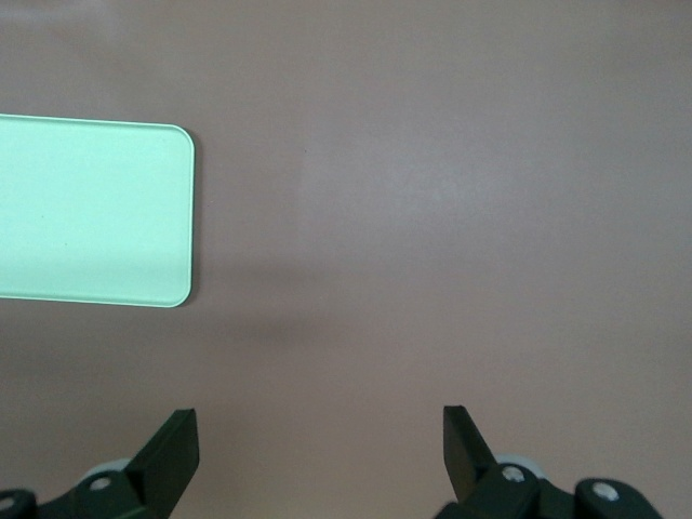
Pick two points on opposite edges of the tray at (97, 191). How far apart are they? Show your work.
True size ~ 26.8 cm
Edge pixels: (89, 302), (100, 121)
Apparent size = sqrt((100 - 89)**2 + (302 - 121)**2) = 181 px
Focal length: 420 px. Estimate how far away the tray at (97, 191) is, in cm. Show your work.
Distance from the camera = focal length * true size / apparent size = 420 * 26.8 / 181 = 62.2 cm
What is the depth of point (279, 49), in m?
0.590
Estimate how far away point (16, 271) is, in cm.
61.8
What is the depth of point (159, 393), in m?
0.643
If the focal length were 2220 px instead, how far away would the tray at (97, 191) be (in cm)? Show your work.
Distance from the camera = focal length * true size / apparent size = 2220 * 26.8 / 181 = 328.7 cm
